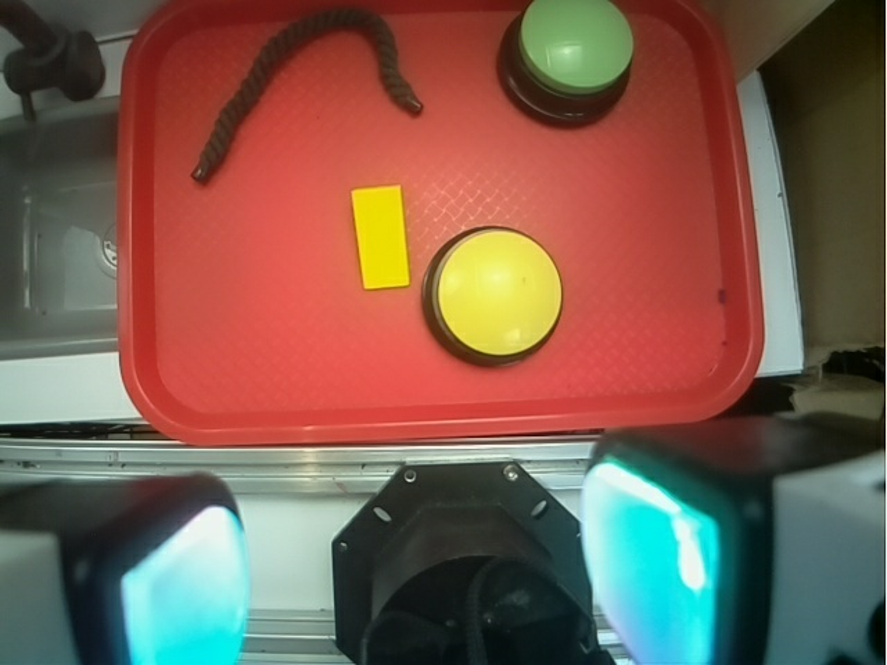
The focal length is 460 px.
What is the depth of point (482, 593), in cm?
19.5
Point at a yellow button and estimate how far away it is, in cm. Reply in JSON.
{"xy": [494, 294], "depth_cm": 26.3}
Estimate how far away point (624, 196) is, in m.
0.298
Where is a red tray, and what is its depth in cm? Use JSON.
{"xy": [180, 347], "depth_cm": 28.6}
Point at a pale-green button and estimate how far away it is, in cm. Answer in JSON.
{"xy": [567, 58], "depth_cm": 26.4}
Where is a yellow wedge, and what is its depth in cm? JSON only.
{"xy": [380, 237], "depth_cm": 28.2}
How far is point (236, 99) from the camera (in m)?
0.285
